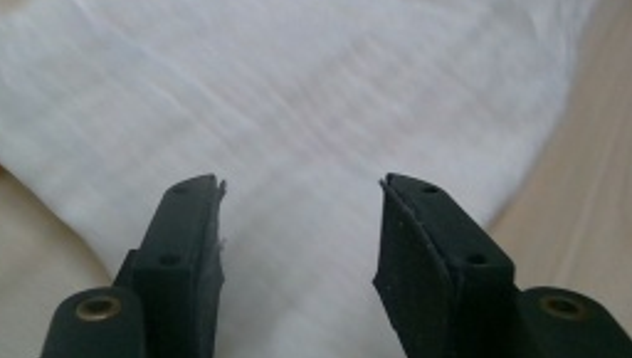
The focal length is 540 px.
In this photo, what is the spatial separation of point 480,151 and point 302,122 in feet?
0.197

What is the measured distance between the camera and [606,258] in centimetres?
17.5

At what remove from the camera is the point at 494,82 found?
0.667 ft

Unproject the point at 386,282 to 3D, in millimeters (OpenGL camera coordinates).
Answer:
(12, -19, -98)

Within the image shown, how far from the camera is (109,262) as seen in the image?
12.5 centimetres

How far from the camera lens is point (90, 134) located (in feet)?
0.469

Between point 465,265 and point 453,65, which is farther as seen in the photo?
point 453,65

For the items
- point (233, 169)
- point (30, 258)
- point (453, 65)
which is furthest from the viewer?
point (453, 65)

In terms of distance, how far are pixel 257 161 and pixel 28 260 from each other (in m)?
0.067

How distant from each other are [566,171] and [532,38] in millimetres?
63

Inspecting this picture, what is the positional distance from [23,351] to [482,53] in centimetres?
18.1

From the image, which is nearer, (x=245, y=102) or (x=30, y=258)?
(x=30, y=258)

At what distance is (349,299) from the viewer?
141mm

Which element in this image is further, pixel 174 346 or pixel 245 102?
pixel 245 102

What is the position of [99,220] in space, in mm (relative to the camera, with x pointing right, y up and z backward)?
(-55, -11, -130)

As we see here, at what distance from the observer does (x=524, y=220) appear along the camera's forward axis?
173 mm

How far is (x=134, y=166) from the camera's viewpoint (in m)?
0.141

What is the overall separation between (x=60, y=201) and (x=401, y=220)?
0.088 m

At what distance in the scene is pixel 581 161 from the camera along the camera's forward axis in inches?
7.62

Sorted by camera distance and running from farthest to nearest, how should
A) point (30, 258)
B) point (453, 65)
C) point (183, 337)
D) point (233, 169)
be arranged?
point (453, 65) > point (233, 169) > point (30, 258) > point (183, 337)

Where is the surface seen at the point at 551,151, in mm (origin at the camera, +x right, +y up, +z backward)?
(79, 9, -192)

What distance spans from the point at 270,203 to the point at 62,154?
58 millimetres

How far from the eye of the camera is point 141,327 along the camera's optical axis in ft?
0.208
